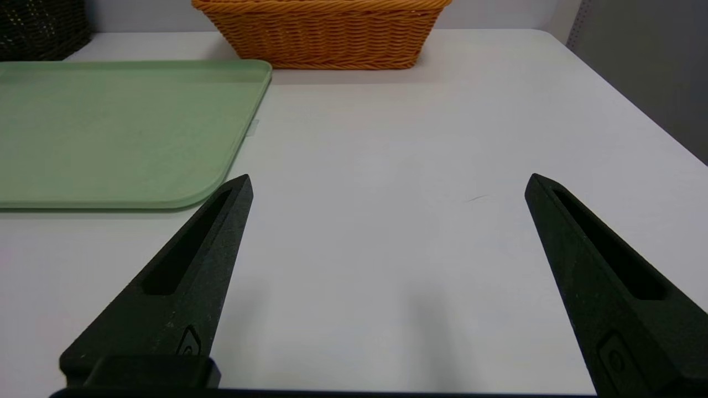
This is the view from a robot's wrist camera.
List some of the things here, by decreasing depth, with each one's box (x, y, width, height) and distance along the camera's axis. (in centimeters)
1. orange wicker basket: [192, 0, 259, 69], 40.7 cm
2. green tray: [0, 60, 271, 149], 33.5 cm

